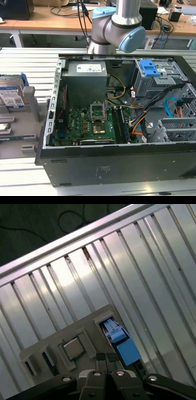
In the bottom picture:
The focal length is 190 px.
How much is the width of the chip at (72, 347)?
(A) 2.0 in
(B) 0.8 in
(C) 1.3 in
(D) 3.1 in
(C)
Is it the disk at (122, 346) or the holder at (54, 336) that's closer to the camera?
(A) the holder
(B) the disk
(B)
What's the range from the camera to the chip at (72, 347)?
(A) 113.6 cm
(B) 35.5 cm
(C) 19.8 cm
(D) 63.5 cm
(B)
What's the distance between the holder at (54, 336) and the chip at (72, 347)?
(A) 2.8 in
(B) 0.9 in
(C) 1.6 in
(C)
